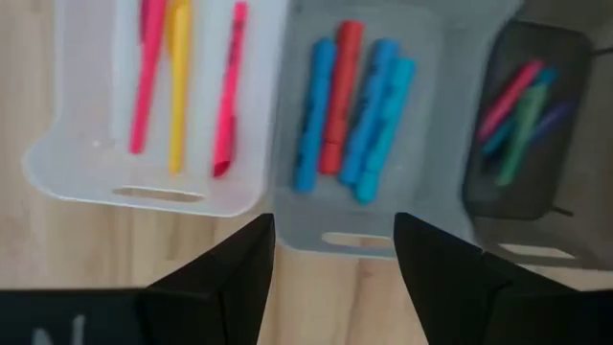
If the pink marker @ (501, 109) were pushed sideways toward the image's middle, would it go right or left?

Left.

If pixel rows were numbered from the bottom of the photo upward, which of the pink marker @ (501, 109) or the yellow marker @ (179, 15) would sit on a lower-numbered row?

The pink marker.

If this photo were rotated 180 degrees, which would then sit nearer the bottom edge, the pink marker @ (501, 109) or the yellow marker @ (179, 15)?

The yellow marker.

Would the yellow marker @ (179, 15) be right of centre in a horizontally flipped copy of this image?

Yes.

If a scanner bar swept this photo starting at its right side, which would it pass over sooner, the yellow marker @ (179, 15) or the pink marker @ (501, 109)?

The pink marker.

